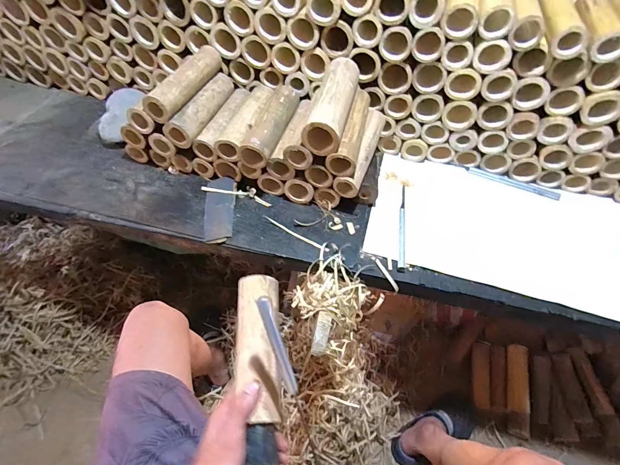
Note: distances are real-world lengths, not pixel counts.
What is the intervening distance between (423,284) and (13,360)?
3.618 feet

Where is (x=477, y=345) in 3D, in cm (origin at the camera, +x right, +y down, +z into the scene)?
(52.4, 35.4, 104.2)

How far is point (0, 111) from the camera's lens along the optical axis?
29.02 inches

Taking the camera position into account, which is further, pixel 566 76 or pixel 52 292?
pixel 52 292

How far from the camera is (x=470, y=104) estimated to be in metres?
0.590

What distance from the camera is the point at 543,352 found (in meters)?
1.001

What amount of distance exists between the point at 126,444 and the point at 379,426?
24.60 inches

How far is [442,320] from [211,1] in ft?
3.308

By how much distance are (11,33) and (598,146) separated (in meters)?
1.182

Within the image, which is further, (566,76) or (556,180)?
(556,180)

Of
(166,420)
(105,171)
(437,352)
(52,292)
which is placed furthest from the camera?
(437,352)

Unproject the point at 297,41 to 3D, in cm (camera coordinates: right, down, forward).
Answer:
(-2.2, -32.8, 57.2)

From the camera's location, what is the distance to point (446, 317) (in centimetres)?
104.5

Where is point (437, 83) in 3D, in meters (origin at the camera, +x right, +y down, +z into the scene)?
(0.222, -0.259, 0.578)

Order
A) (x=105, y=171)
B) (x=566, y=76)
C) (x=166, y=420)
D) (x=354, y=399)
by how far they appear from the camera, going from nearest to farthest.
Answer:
(x=166, y=420)
(x=566, y=76)
(x=105, y=171)
(x=354, y=399)

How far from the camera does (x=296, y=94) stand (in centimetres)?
63.5

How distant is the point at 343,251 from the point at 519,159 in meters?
0.408

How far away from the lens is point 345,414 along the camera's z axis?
0.734m

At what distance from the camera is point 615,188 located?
648 millimetres

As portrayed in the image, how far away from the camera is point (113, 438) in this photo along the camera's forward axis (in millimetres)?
432

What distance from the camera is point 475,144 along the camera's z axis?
25.21 inches

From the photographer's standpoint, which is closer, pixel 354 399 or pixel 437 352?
pixel 354 399

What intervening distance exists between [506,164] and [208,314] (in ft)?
2.970
